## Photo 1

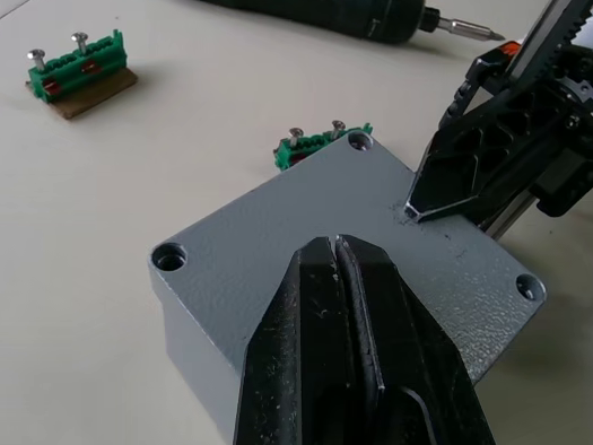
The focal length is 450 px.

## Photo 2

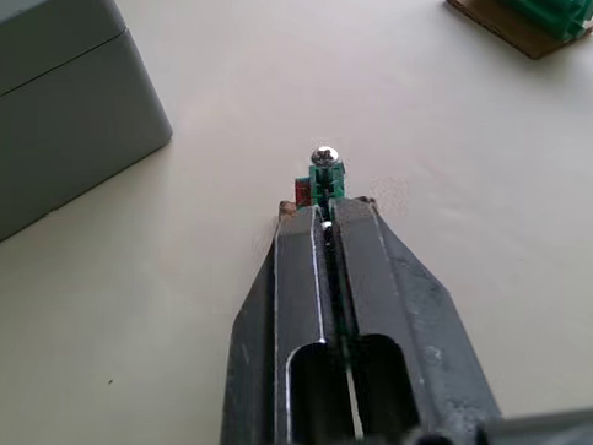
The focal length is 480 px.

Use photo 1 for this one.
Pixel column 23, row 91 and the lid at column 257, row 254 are 16.6 centimeters apart.
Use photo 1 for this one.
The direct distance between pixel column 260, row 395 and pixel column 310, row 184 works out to 7.7 centimeters.
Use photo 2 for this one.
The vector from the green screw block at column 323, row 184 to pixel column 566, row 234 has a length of 6.2 centimeters.
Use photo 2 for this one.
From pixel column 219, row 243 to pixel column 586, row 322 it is 8.9 centimeters.
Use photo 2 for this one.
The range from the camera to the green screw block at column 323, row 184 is 11.5 centimeters.
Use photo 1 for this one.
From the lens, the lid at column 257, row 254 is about 11.0 centimeters away.
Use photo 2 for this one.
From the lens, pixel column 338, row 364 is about 6.8 centimeters away.
